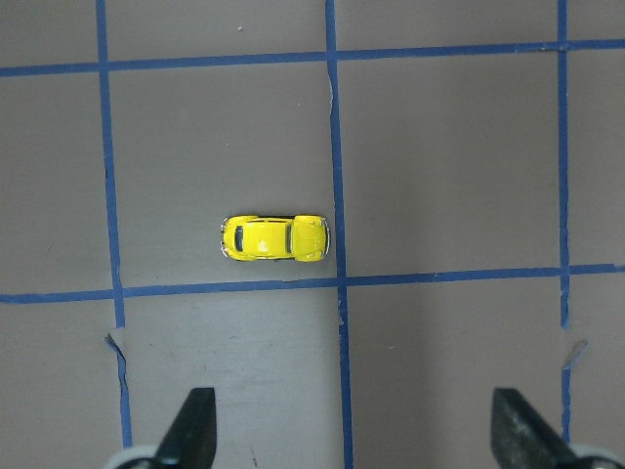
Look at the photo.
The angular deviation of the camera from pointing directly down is 3 deg.
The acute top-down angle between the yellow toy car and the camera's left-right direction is 0 deg.
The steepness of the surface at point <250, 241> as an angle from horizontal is 5 deg.
